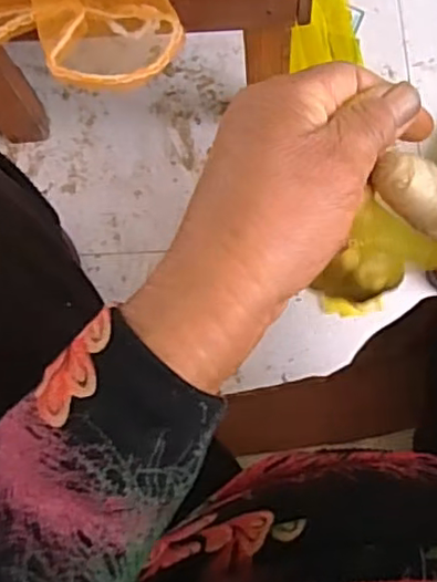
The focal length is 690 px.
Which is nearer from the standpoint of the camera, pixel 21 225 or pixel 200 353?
pixel 200 353

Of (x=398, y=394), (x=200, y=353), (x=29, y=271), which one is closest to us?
(x=200, y=353)

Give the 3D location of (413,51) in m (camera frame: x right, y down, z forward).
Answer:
(0.274, -0.336, 0.919)

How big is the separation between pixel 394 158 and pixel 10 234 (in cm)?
27.0

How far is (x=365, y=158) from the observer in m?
0.24

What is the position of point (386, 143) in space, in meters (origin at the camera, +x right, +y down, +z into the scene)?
(0.063, -0.055, 0.250)

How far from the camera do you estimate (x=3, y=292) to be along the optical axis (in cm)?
42.9

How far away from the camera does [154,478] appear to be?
0.789 feet

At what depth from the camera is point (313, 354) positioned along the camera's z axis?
2.805ft

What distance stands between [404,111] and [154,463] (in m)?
0.15

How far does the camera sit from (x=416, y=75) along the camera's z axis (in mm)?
910

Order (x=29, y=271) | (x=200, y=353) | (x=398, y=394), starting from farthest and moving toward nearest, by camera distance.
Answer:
(x=398, y=394)
(x=29, y=271)
(x=200, y=353)

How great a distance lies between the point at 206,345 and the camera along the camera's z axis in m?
0.23

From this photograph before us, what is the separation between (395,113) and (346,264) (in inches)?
6.47

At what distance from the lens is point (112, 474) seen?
9.02 inches

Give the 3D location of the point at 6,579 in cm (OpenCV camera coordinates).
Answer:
(-6.3, 8.4, 22.9)

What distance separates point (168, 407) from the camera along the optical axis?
232mm

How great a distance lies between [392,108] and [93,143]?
28.71 inches

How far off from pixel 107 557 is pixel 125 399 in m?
0.05

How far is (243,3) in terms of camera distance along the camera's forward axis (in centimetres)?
60.8

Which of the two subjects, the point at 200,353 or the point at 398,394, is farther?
the point at 398,394
